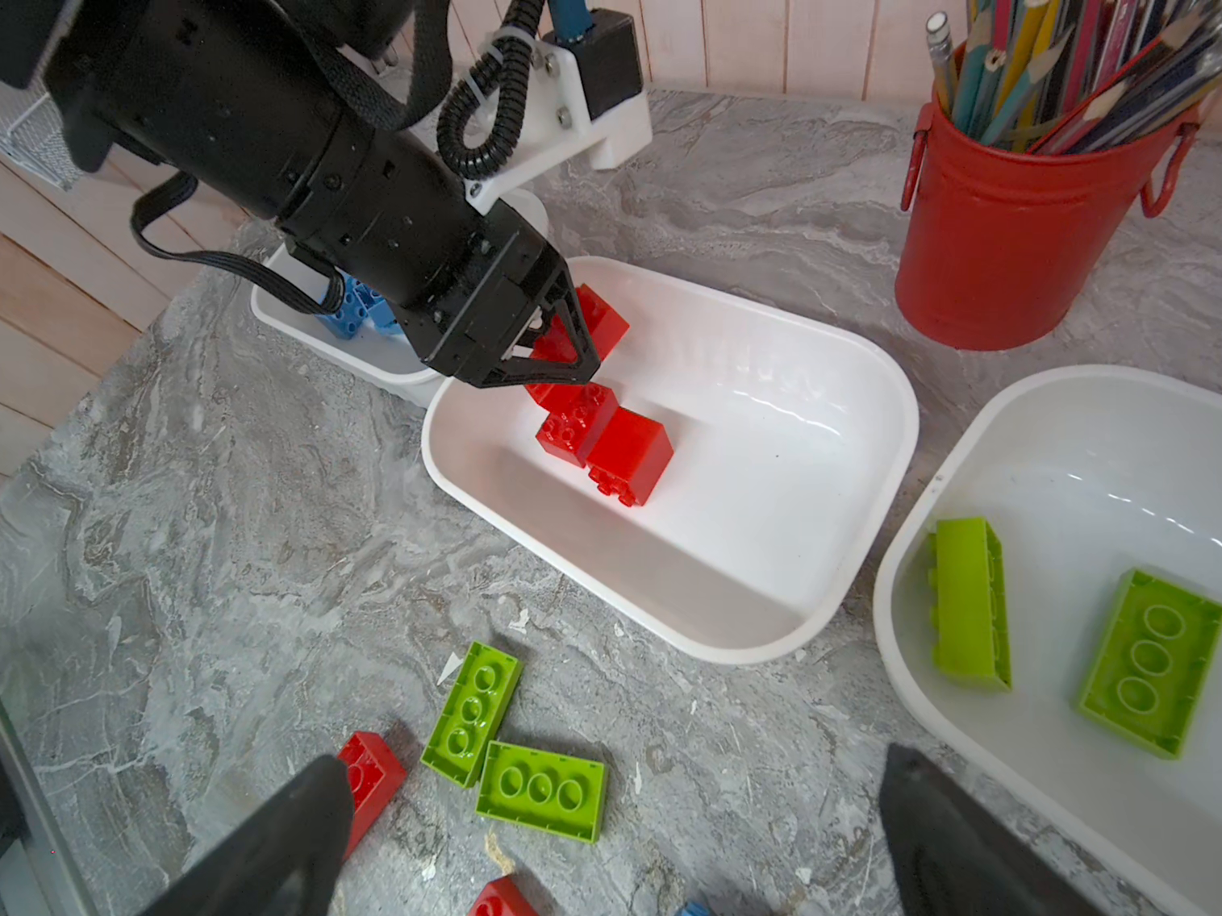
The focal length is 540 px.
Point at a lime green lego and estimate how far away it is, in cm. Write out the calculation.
Position in the image: (1148, 673)
Opposite edges: (1125, 737), (1181, 588)
Size in the image = √((1181 − 1125)² + (737 − 588)²) = 159 px
True size ≈ 6.5 cm
Distance from the camera = focal length × true size ÷ size in the image = 540 × 6.5 ÷ 159 = 22.1 cm
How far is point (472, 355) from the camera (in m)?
0.231
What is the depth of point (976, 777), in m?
0.233
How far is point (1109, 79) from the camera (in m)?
0.192
